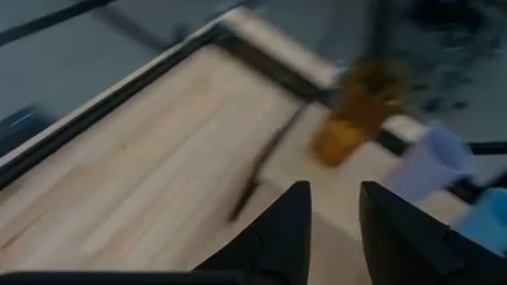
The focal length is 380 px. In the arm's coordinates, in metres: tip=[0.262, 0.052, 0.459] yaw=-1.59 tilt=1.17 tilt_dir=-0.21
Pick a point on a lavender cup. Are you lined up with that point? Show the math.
Lavender cup: at (428, 165)
Spot straight below the gripper: below the picture
Error right in the picture: about 0.277 m
Error up in the picture: about 0.273 m
Picture right, in the arm's axes = (cos(yaw), sin(yaw)) = (cos(-1.59), sin(-1.59)) = (-0.019, -1.000)
Picture up, in the arm's axes = (-sin(yaw), cos(yaw)) = (1.000, -0.019)
Move = error right * picture right + error up * picture up = 0.277 * (-0.019, -1.000) + 0.273 * (1.000, -0.019) = (0.268, -0.282) m
New position = tip + move = (0.262, 0.052) + (0.268, -0.282) = (0.530, -0.230) m
Distance to move = sqrt(0.268^2 + (-0.282)^2) = 0.389 m
Lined up (within 0.02 m)? 0.389 >= 0.02, so no
